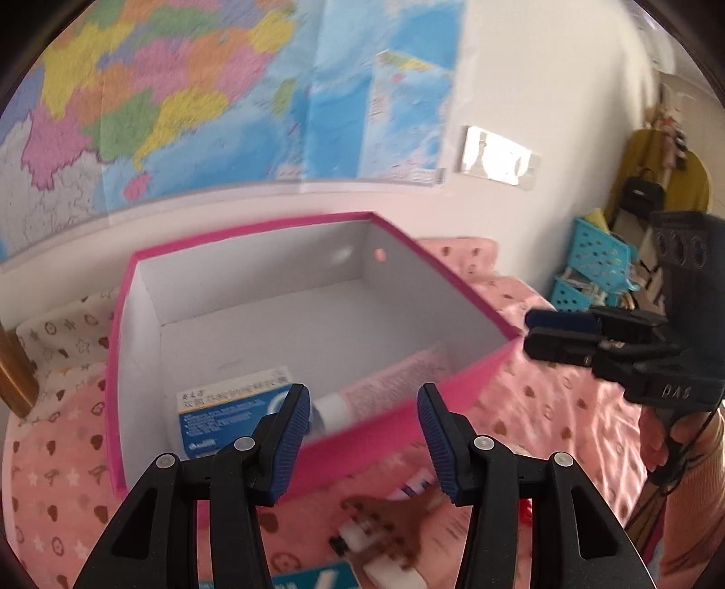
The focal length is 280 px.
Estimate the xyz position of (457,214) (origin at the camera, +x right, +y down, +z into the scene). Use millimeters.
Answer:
(166, -184, 448)

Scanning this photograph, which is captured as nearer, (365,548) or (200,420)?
(365,548)

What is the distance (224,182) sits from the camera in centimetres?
25.8

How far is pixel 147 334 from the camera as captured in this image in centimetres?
21.6

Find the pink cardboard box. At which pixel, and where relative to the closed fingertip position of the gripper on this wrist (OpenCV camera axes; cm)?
[453,389], offset (6.0, 1.2, 4.3)

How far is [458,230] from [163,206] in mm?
467

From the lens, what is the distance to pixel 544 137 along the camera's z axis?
0.41 m

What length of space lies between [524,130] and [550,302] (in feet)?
2.06

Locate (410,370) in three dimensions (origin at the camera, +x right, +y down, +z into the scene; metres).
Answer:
(0.045, 0.050, 0.265)

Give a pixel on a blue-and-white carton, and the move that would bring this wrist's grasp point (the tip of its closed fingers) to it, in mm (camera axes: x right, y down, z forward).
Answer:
[226,408], offset (-111, 38, 68)

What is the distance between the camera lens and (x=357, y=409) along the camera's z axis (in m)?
0.22

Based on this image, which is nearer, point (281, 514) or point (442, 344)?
point (281, 514)

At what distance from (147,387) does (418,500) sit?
234mm

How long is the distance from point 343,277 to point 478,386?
0.793 feet

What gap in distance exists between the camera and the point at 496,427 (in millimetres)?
250

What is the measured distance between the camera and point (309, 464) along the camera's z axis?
0.13 meters

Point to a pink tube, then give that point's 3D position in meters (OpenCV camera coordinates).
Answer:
(384, 385), at (0.019, 0.059, 0.244)

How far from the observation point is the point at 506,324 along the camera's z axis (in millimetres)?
213

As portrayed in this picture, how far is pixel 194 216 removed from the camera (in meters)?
0.26

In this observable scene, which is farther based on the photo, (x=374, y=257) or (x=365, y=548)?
(x=374, y=257)
